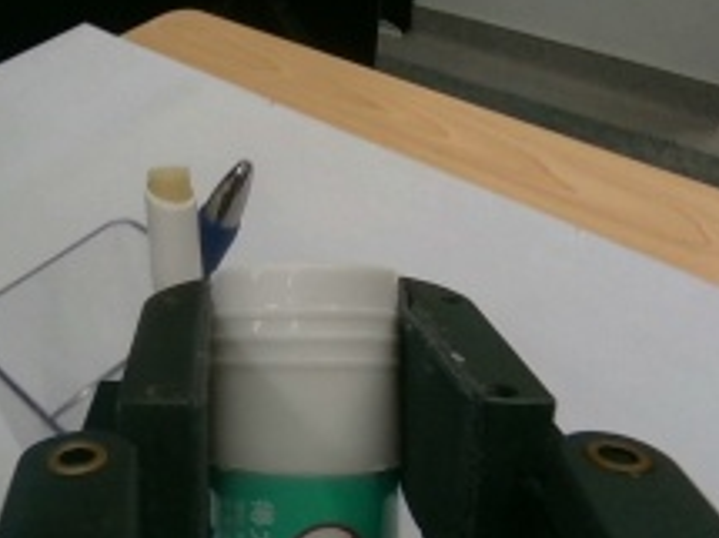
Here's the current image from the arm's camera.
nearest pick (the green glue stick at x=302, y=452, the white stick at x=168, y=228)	green glue stick
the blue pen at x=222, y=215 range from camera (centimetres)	17.6
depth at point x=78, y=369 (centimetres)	21.9
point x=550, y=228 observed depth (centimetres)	37.2
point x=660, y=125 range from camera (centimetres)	167.5
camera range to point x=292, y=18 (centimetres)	122.1
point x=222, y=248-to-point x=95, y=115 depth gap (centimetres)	27.1
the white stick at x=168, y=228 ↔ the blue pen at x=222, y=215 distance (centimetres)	1.5
